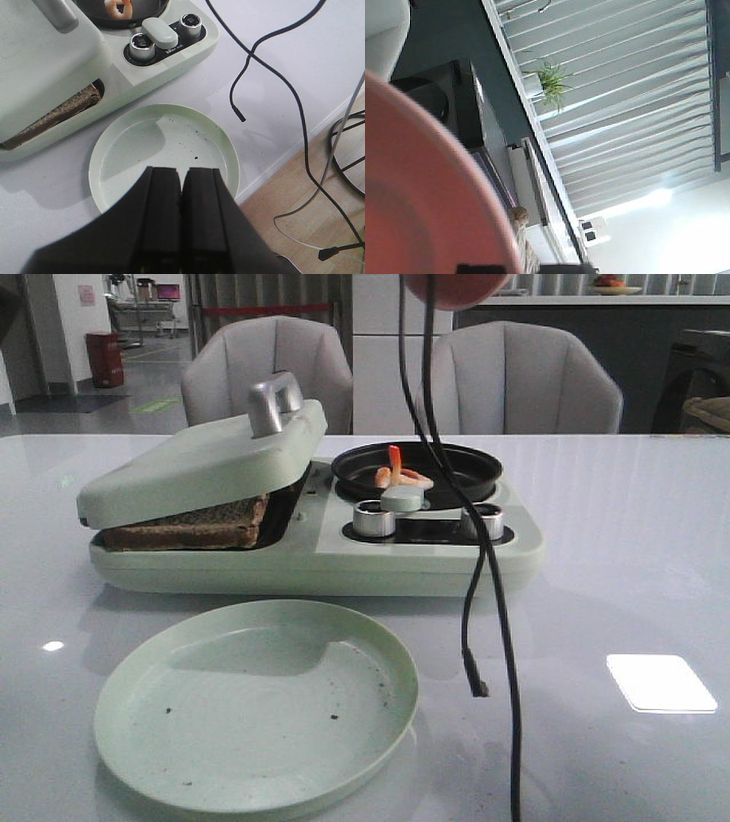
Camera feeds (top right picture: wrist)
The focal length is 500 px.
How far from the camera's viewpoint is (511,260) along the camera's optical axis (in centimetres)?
11.1

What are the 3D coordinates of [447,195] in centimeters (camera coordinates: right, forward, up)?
(-3.1, 15.3, -1.8)

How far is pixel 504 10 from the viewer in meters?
3.491

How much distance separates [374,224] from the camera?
166mm

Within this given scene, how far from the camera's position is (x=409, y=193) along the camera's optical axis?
6.35 inches

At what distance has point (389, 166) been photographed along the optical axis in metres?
0.157

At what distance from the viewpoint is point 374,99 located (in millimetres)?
135

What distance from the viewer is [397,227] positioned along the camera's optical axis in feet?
0.546

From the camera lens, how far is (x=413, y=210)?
16.4 centimetres

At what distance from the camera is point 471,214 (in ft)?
0.490
